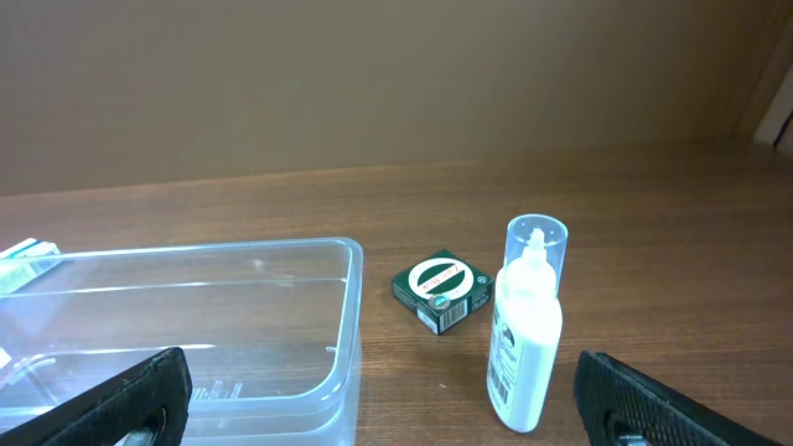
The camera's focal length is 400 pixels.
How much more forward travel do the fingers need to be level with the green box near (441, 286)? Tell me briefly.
Looks like 21.6 cm.

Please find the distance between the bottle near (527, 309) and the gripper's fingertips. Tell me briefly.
Around 13.8 cm to the bottle near (527, 309).

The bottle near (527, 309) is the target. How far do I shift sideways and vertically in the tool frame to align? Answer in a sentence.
It's 7.1 cm right and 5.9 cm down in the gripper's frame.

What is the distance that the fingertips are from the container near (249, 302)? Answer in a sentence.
That's about 32.0 cm.

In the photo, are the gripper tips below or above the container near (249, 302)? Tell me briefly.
In the photo, the gripper tips are below the container near (249, 302).

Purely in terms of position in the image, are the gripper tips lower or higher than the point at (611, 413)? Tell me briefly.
The gripper tips are higher in the image.

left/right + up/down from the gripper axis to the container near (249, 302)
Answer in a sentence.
It's 13.8 cm left and 15.7 cm down.

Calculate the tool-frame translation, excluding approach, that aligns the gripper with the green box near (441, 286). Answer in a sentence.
Go 4.0 cm right and 12.0 cm down.

